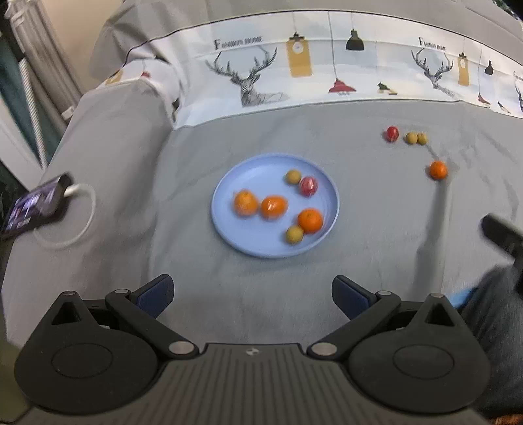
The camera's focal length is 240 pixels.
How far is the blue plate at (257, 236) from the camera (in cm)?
36.8
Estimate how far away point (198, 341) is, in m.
0.288
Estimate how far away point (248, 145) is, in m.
0.483
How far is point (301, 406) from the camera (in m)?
0.038
